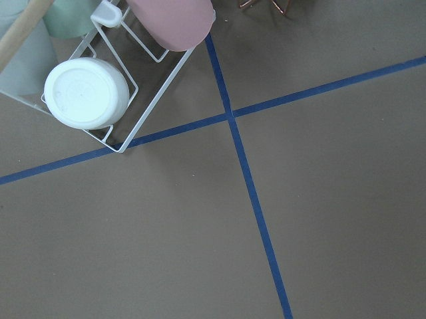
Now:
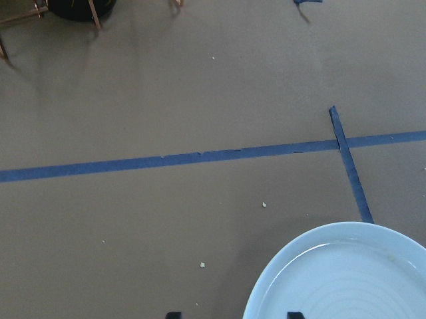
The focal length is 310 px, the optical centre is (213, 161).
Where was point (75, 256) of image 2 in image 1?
[368, 129]
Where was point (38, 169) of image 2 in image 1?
[330, 83]
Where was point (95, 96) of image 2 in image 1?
[348, 29]
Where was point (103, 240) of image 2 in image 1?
[380, 118]
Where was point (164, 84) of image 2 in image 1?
[390, 10]
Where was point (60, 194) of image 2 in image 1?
[348, 96]
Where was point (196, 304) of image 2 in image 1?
out of view
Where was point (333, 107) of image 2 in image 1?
out of view
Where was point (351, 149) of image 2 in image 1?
out of view
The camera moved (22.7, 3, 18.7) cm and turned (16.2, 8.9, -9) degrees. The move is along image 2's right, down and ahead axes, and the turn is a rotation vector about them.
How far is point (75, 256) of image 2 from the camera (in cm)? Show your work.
Same point in image 1: (368, 129)
Lens distortion: small
With the camera's turn undone = (368, 129) rotated by (-16.2, -8.9, 9) degrees = (310, 237)
Parallax in x = 310 - 75 = 235 px
Pixels from centre = 310 - 213 = 97 px
Depth = (focal length × move right - pixels from centre × move ahead) / parallax = (310 × 22.7 - 97 × 18.7) / 235 = (7037 - 1813.9) / 235 = 5223.1 / 235 = 22.2 cm
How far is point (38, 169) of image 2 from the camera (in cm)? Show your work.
Same point in image 1: (330, 83)
Lens distortion: small
With the camera's turn undone = (330, 83) rotated by (-16.2, -8.9, 9) degrees = (279, 188)
Parallax in x = 279 - 38 = 241 px
Pixels from centre = 279 - 213 = 66 px
Depth = (focal length × move right - pixels from centre × move ahead) / parallax = (310 × 22.7 - 66 × 18.7) / 241 = (7037 - 1234.2) / 241 = 5802.8 / 241 = 24.1 cm
